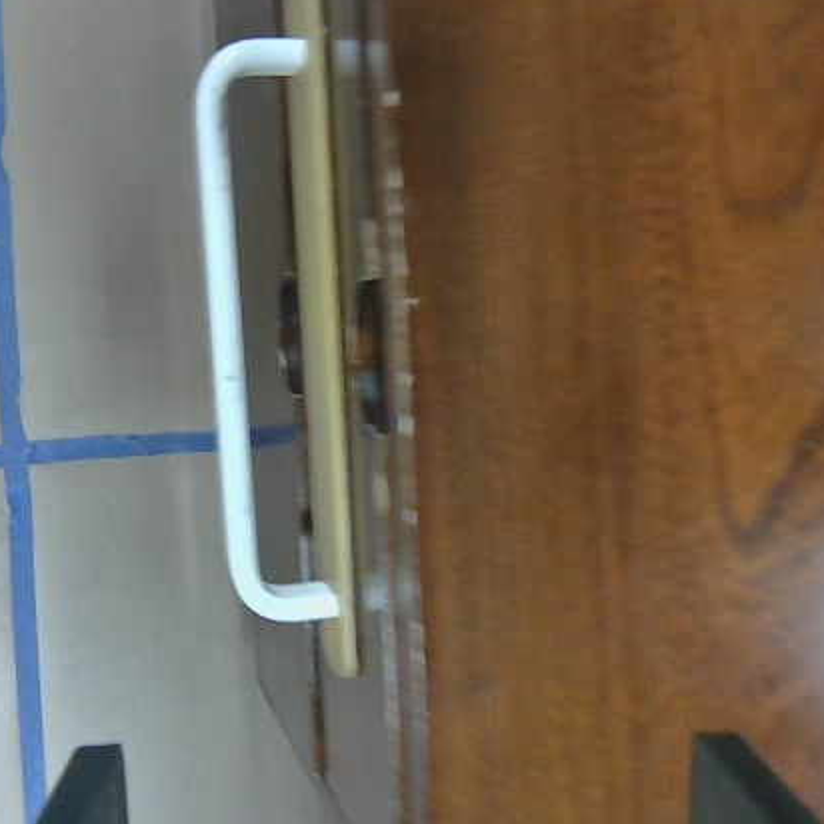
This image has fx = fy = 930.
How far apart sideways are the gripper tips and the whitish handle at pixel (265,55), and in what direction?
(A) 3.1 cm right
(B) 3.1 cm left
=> B
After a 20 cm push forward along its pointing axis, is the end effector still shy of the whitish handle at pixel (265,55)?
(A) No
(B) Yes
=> A
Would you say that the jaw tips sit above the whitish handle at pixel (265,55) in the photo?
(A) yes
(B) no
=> B
